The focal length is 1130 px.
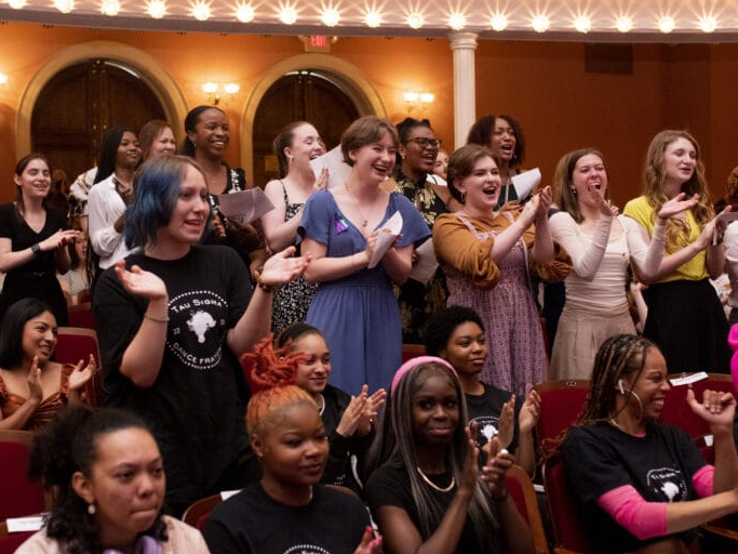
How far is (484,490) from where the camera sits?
3.01 metres

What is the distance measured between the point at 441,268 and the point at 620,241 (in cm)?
75

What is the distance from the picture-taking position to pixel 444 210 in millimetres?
4993

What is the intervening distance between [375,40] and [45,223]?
340 inches

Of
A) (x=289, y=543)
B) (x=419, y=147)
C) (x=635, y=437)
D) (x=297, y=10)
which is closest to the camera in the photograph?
(x=289, y=543)

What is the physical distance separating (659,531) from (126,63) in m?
10.2

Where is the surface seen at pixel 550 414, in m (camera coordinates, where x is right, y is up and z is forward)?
(0.64, -0.49, 4.04)

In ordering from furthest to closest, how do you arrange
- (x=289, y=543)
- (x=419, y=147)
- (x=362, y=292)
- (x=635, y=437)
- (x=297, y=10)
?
(x=297, y=10) > (x=419, y=147) > (x=362, y=292) > (x=635, y=437) > (x=289, y=543)

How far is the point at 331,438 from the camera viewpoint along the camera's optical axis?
11.1ft

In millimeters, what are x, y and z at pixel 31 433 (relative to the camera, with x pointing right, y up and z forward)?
(-999, -463, 3300)

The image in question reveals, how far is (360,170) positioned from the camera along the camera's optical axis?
4096 mm

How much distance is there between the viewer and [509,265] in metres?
4.48

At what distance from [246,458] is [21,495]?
0.76 m

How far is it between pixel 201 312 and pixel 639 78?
12.7 meters

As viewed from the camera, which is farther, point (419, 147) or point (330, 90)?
point (330, 90)

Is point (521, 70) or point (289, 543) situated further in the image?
point (521, 70)

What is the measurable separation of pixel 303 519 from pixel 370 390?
1.52 meters

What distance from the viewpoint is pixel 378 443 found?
125 inches

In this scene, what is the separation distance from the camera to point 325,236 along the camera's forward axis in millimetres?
4098

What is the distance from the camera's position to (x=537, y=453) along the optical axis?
3.96 m

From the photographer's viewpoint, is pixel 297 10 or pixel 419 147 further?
pixel 297 10

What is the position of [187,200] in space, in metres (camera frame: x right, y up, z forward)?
(-0.46, 0.19, 2.87)

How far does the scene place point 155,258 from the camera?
294cm
